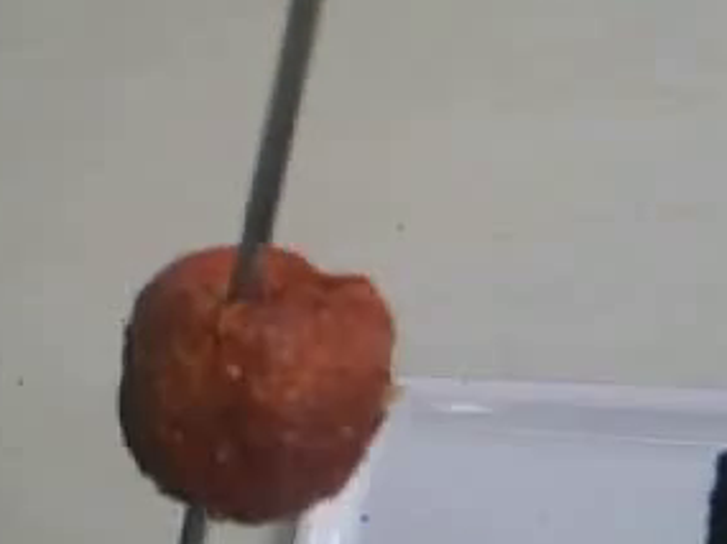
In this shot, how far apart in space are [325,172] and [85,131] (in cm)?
13.4

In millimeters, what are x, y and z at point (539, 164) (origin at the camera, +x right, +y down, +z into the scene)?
(64, -39, 454)

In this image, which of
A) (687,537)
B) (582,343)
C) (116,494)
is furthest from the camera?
(116,494)

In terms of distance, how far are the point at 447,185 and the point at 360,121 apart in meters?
0.052

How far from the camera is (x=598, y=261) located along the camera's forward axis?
429mm

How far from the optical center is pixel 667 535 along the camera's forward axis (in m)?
0.381

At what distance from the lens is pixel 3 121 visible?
594mm

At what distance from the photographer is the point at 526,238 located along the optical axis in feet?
1.459

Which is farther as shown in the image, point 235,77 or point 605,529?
point 235,77

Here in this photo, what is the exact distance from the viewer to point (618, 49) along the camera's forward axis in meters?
0.460

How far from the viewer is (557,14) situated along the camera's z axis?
1.571 feet

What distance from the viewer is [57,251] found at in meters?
0.542

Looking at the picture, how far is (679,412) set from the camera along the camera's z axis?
15.29 inches

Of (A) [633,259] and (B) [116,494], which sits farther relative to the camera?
(B) [116,494]

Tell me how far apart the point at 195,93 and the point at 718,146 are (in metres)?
0.230

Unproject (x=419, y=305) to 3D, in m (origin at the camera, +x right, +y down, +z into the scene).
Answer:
(0.020, 0.012, 0.452)

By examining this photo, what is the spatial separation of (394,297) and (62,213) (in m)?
0.175

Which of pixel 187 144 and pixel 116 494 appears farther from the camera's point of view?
pixel 187 144

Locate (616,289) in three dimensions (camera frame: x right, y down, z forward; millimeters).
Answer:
(84, 6, 422)

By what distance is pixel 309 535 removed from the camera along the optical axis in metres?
0.423

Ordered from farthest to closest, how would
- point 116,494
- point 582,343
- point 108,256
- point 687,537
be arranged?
point 108,256 > point 116,494 > point 582,343 > point 687,537

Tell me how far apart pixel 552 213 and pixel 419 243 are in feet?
0.166

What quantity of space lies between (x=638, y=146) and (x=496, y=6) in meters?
0.092
